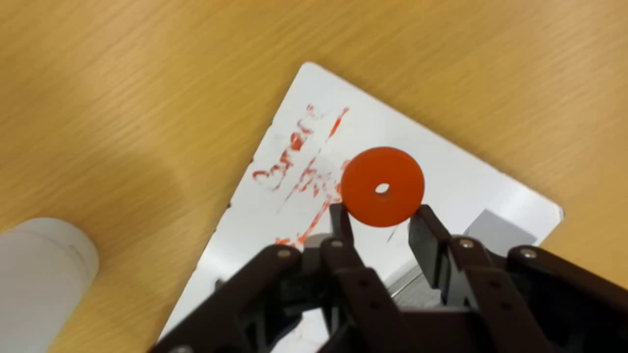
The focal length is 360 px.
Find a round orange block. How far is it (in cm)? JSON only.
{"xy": [384, 165], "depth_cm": 16.0}
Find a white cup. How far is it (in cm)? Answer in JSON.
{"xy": [49, 254], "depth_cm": 21.6}
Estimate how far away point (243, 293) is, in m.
0.099
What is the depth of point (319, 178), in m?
0.234
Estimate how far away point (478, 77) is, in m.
0.215
